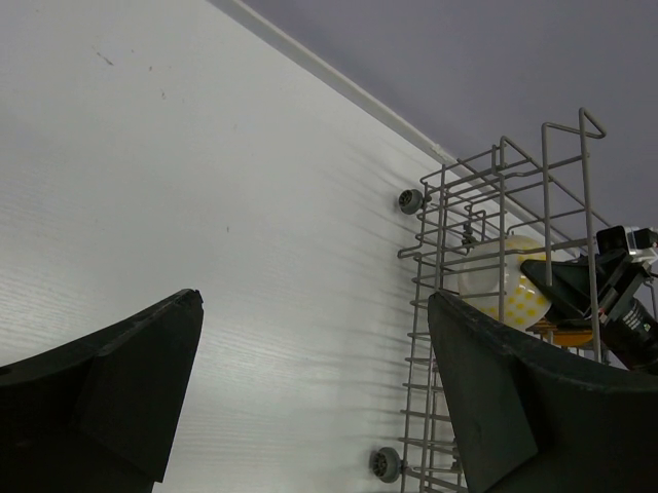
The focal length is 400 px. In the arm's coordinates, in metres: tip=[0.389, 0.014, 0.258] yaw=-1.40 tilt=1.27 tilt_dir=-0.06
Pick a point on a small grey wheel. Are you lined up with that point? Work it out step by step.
Small grey wheel: pixel (385, 462)
Where the gripper would land if lowered vertically: (148, 342)
Offset right in the picture ≈ 0.253 m
Offset up in the picture ≈ -0.119 m
Picture right, in the arm's axes = (cos(yaw), sin(yaw)) = (cos(-1.40), sin(-1.40)) = (0.170, -0.985)
Picture up, in the arm's axes = (-sin(yaw), cos(yaw)) = (0.985, 0.170)
Move = offset right * picture right + offset up * picture up = 0.253 * (0.170, -0.985) + (-0.119) * (0.985, 0.170) = (-0.074, -0.269) m
Goal = tip + move = (0.389, 0.014) + (-0.074, -0.269) = (0.315, -0.255) m
Distance to move = sqrt((-0.074)^2 + (-0.269)^2) = 0.279 m
Lined up (within 0.02 m)? 0.279 >= 0.02, so no
